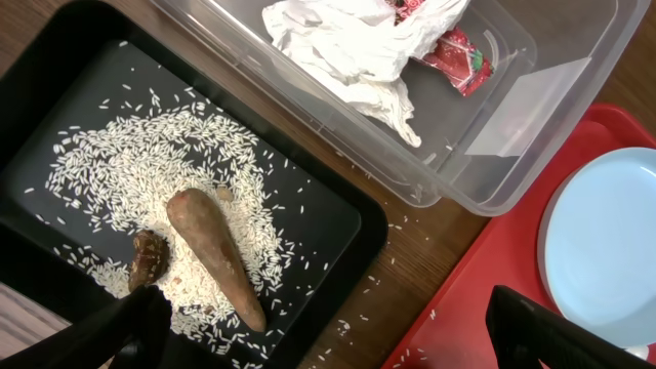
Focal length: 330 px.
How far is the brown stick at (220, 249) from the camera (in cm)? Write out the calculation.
True span ~ 10.5 cm
Opposite edges: (178, 192), (259, 302)
Span in pixels = sqrt((259 - 178)**2 + (302 - 192)**2) = 137 px
Distance from the camera = focal length * true span / span in pixels = 330 * 10.5 / 137 = 25.3 cm
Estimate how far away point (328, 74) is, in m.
0.26
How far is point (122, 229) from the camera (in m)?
0.26
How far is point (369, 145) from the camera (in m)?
0.27
